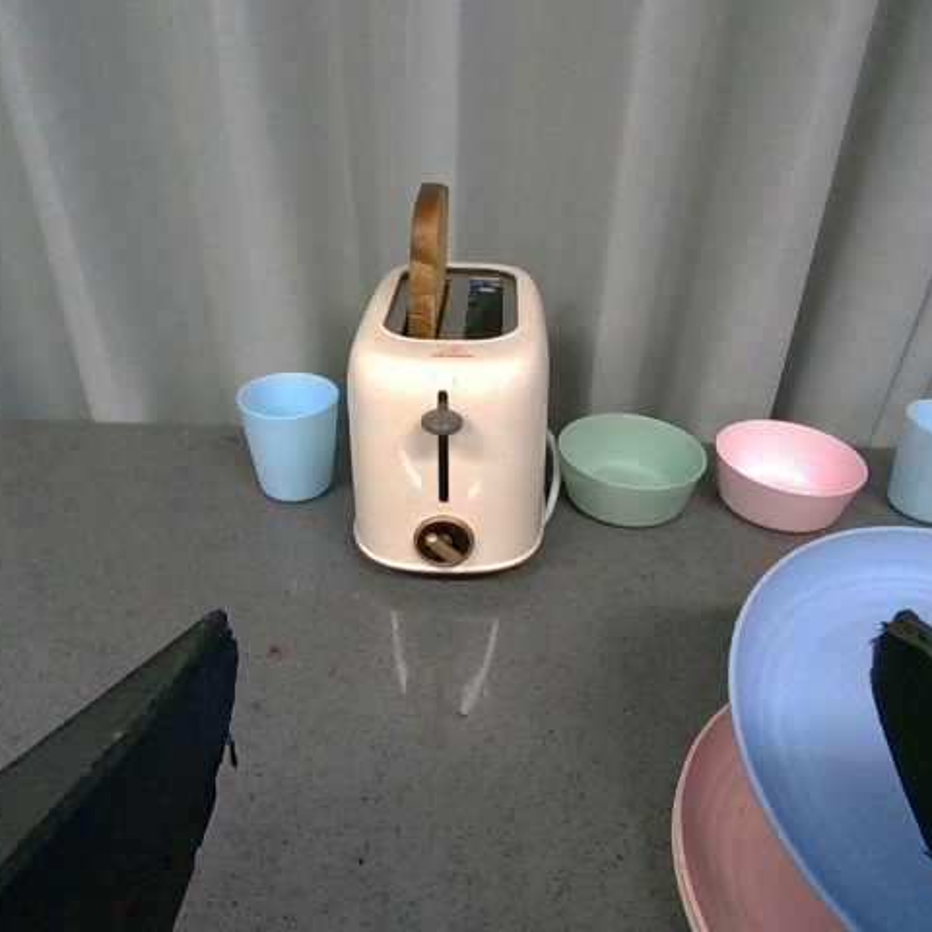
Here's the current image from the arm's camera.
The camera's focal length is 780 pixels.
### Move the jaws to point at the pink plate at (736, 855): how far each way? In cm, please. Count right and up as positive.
+11.2, -26.9

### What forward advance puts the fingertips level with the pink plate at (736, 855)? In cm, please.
15.0

